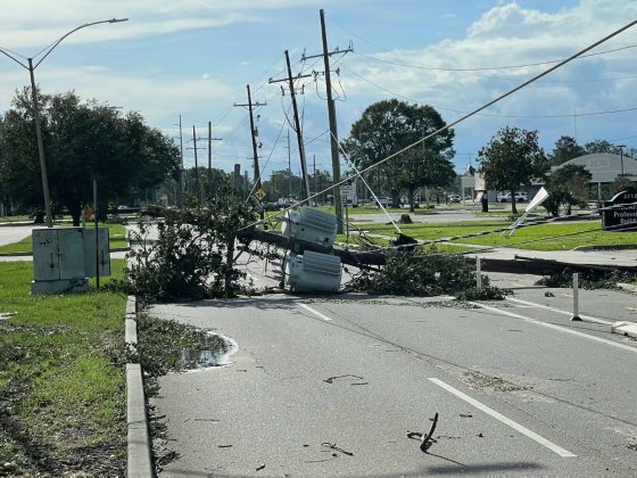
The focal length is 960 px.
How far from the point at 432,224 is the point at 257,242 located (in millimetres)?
37611

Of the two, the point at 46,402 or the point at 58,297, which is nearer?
the point at 46,402

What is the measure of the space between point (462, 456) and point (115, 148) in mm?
60948

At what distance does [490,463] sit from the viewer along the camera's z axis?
7.18m

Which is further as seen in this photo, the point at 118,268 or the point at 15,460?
the point at 118,268

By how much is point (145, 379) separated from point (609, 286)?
13.8m

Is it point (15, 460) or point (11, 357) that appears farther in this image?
point (11, 357)

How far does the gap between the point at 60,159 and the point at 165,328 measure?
166 ft

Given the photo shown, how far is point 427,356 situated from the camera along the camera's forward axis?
1232 cm

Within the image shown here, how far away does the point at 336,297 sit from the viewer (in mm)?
20973

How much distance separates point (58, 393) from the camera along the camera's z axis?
31.1ft

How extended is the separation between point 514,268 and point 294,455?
1651 centimetres

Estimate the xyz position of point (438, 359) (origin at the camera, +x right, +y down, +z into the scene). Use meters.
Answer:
(1.50, 1.51, 12.12)

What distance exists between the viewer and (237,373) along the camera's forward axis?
444 inches

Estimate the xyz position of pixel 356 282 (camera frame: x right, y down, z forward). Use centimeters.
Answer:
(88, 101, 2225)

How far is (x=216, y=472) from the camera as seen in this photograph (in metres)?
7.01

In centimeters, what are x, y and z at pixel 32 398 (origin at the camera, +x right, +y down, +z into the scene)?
(-277, 155, 921)

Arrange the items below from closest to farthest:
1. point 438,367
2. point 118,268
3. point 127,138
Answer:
point 438,367 < point 118,268 < point 127,138

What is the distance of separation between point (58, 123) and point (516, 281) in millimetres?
48355

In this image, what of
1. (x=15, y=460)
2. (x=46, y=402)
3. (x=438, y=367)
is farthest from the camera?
(x=438, y=367)

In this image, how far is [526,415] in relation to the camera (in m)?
8.81

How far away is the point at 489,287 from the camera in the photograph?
20.3 meters

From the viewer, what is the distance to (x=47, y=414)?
28.1 ft
